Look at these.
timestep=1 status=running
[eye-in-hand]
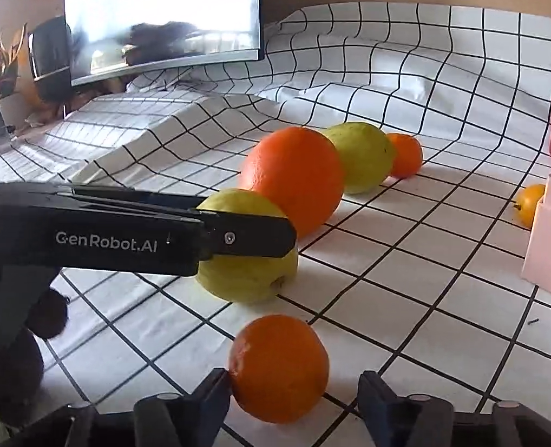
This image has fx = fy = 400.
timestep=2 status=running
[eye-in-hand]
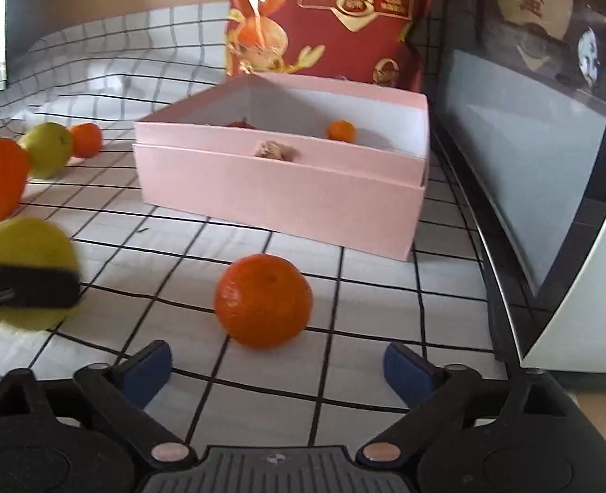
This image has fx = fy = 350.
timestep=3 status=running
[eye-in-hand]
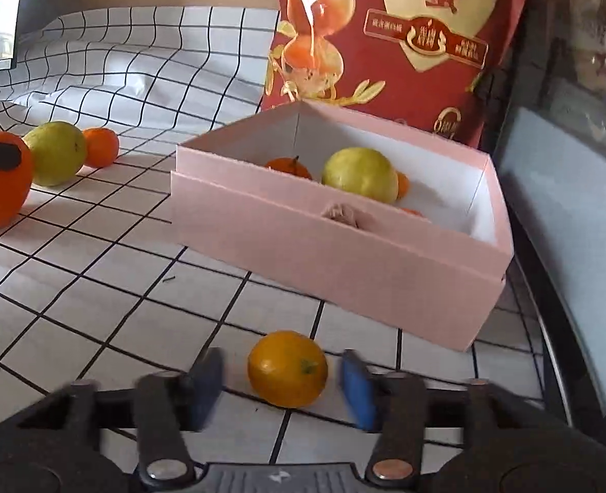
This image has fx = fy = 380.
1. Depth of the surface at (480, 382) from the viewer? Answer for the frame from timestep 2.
Around 8.0 cm.
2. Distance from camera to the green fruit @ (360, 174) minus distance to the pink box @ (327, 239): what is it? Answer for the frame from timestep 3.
Around 6.3 cm.
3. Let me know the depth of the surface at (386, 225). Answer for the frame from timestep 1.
Around 28.1 cm.
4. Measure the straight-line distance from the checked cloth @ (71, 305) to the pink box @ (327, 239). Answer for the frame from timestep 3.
Around 14.7 cm.
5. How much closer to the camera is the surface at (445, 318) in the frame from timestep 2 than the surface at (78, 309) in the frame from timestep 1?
5.8 cm.
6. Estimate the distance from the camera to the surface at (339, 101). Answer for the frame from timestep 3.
Around 36.7 cm.
